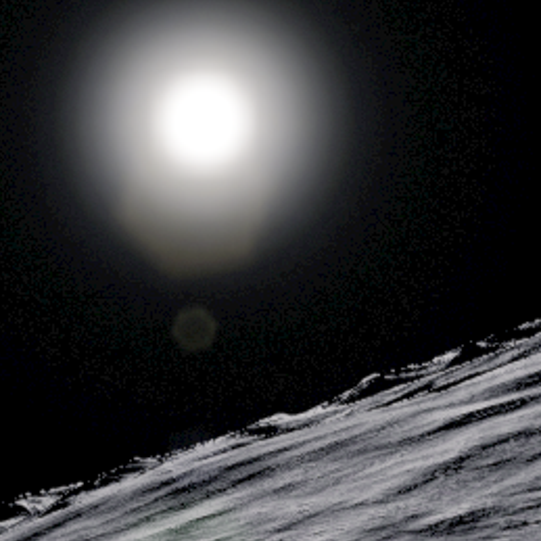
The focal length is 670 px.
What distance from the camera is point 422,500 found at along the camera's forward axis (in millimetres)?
40975

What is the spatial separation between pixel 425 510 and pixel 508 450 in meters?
12.4

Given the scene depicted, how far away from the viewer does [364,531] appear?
3715 cm

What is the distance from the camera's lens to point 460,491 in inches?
1592

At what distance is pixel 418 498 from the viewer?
138ft

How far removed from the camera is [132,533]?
73.3m

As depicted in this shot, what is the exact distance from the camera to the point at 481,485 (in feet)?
133

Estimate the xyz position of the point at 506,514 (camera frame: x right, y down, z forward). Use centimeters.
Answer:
(1145, 1239, 3264)

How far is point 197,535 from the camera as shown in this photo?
55.8 metres

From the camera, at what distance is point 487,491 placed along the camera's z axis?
38.6 m

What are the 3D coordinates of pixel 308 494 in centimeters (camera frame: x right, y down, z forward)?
(330, 2098, 5894)

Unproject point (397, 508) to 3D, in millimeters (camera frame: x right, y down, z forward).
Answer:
(7801, 15242, 40638)

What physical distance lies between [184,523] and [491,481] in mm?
37980

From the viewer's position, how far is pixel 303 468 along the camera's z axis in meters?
77.5
